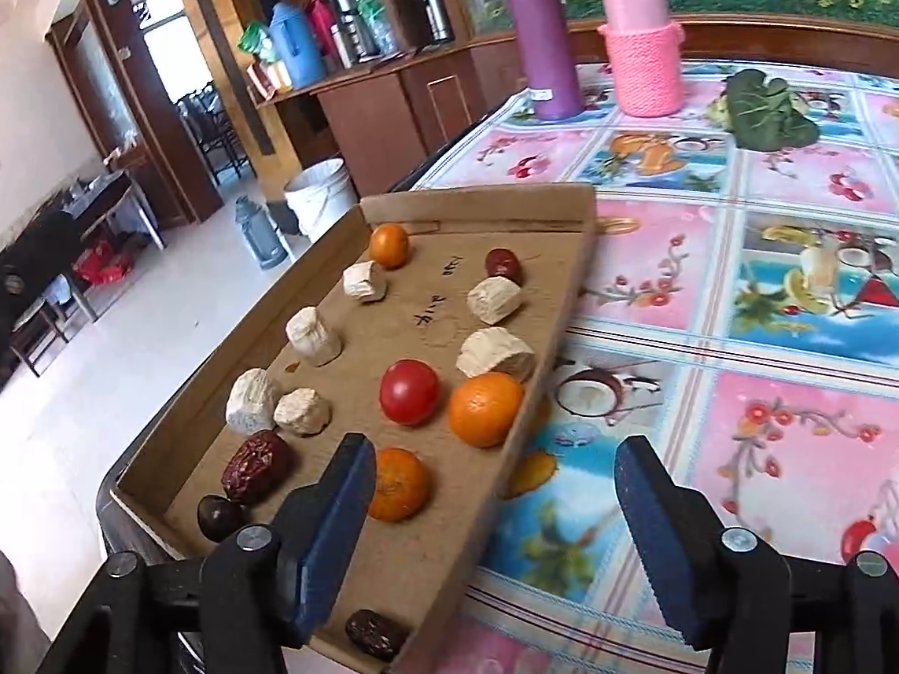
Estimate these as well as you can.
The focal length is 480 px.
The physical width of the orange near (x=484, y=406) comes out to 2.9 centimetres.
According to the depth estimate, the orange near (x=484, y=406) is 19.9 centimetres from the camera.
